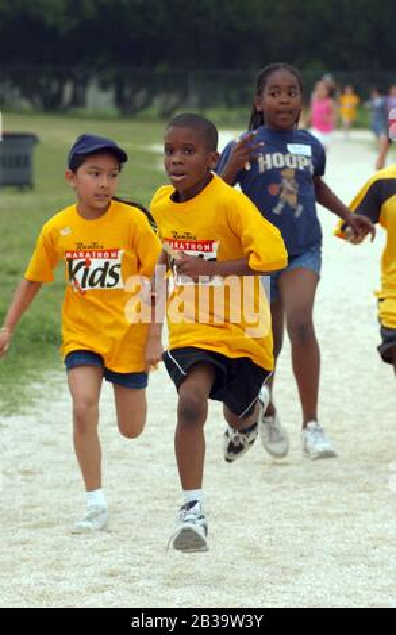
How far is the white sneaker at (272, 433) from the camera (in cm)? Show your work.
Edge pixels: (268, 416), (280, 459)
True size across the view ≈ 22.5 cm
Size in pixels = √((280 − 268)² + (459 − 416)²) = 45 px
Focal length ≈ 3150 px
Depth = focal length × true size ÷ size in pixels = 3150 × 22.5 ÷ 45 = 1575.0 cm
